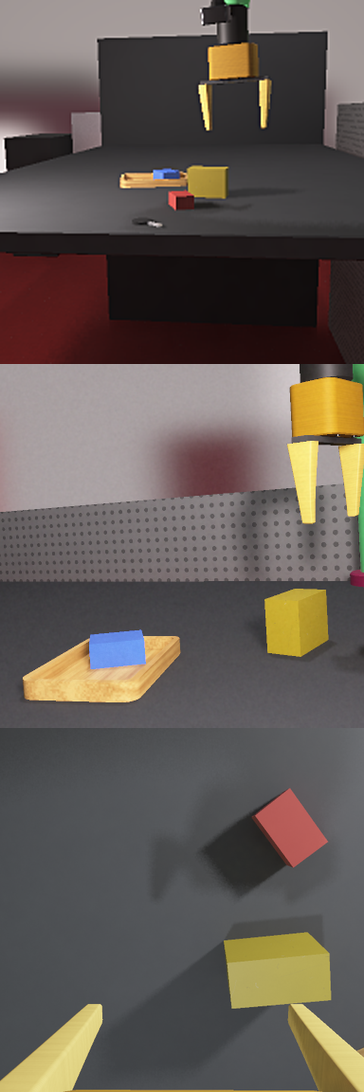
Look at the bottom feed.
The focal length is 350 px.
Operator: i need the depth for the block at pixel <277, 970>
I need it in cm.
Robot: 22.6
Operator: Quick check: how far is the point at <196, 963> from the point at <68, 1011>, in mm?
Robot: 117
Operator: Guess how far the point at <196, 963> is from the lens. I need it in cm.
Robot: 28.1
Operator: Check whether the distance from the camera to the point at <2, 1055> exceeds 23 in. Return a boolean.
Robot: false
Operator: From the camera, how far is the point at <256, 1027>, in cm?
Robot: 28.9
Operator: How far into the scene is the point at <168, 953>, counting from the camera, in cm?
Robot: 28.1
